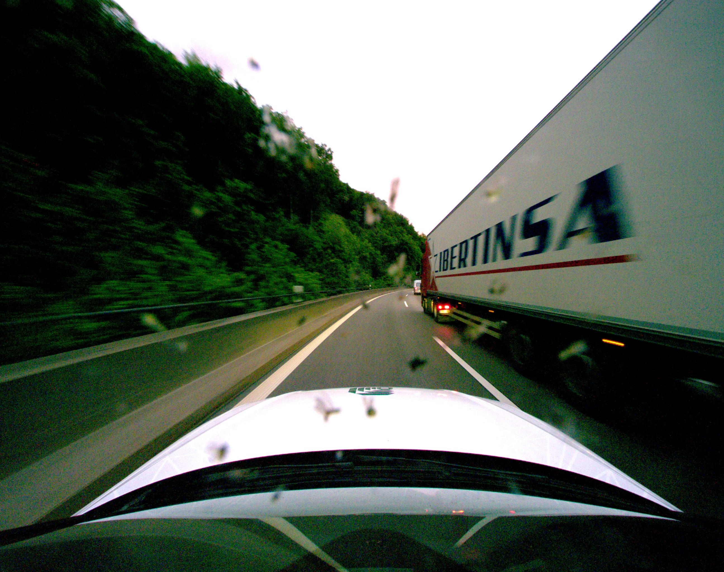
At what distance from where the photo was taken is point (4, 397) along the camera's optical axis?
1.96m

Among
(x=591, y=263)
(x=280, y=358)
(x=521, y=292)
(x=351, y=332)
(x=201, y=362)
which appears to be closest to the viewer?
(x=591, y=263)

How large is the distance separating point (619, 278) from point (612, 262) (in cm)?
17

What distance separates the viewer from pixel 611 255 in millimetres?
2742

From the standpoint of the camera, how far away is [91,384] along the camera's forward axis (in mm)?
2564

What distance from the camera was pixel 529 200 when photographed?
4182mm

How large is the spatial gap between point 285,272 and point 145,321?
18508mm

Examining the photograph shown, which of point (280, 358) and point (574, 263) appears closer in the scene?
point (574, 263)

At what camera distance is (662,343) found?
226 cm

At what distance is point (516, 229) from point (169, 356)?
5.51 m

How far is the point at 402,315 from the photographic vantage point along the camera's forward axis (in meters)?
13.6

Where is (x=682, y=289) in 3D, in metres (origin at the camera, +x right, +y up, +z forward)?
(2.47, -0.04, 2.12)

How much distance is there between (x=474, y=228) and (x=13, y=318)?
30.9 m

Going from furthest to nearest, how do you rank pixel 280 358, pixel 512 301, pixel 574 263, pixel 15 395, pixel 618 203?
pixel 280 358
pixel 512 301
pixel 574 263
pixel 618 203
pixel 15 395

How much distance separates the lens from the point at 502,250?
5166mm

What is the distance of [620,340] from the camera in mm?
2750

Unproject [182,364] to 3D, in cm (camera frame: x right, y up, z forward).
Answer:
(-254, -109, 374)

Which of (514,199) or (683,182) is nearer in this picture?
(683,182)

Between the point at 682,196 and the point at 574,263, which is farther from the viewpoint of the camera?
the point at 574,263

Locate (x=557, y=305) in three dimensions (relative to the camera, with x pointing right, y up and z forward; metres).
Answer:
(2.53, -0.28, 3.61)

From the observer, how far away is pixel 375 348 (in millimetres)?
6518

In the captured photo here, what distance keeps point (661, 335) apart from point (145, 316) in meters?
27.6

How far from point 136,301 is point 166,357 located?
23417 mm
